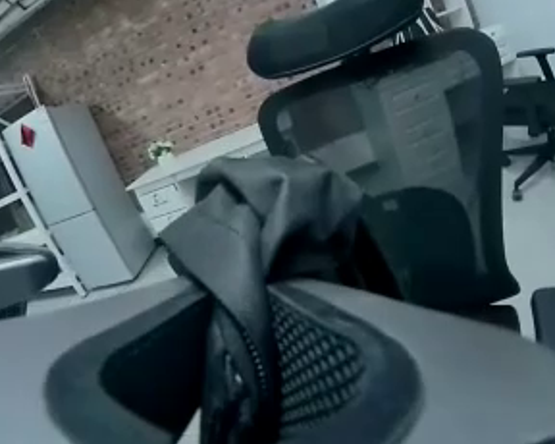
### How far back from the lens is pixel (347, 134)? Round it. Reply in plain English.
The camera is separated from pixel (347, 134) by 60 centimetres.

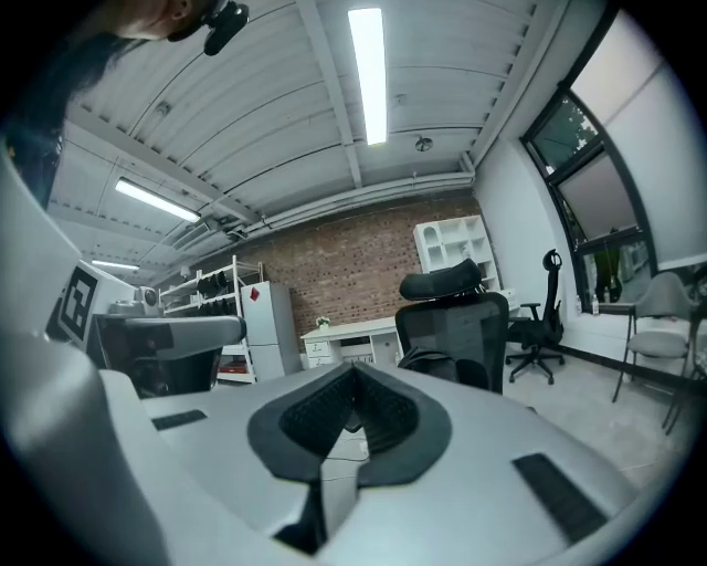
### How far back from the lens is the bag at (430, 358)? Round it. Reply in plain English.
The camera is separated from the bag at (430, 358) by 59 centimetres.

